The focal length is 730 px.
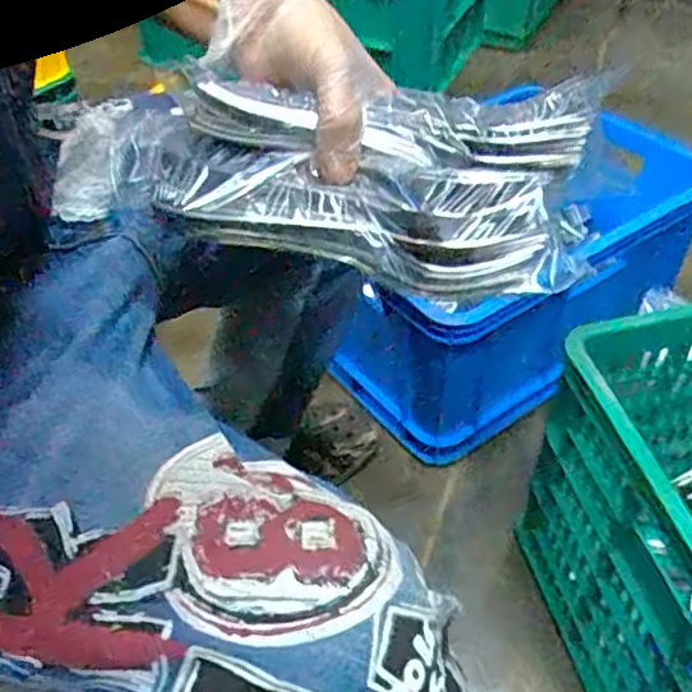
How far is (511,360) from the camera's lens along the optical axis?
35.60 inches

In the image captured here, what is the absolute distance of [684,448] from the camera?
83.3 centimetres

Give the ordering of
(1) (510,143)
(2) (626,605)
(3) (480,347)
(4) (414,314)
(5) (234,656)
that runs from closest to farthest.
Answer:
1. (5) (234,656)
2. (1) (510,143)
3. (2) (626,605)
4. (4) (414,314)
5. (3) (480,347)

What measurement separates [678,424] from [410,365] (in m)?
0.310

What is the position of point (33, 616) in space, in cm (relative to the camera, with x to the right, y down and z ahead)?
(-12.5, 10.8, 29.3)

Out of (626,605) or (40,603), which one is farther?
(626,605)

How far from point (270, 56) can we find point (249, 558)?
0.915ft

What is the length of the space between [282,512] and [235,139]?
20.9cm

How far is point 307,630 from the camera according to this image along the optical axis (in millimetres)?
268

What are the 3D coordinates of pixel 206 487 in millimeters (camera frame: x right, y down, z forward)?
(-60, 61, 315)

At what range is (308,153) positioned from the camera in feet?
1.296

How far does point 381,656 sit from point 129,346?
0.242 metres

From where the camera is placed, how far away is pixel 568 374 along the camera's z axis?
0.649m

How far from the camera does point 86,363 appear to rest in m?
0.401

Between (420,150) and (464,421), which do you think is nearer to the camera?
(420,150)

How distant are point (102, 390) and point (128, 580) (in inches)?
4.99

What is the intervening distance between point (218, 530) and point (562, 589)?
1.863 ft

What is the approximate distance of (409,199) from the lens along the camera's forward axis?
0.374 metres

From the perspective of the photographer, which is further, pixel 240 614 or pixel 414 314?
pixel 414 314

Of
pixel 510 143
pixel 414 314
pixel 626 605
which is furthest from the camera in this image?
pixel 414 314

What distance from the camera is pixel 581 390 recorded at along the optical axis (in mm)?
632

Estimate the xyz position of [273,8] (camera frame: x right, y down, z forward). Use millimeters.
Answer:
(-41, -191, 412)

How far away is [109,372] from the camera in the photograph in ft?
1.309
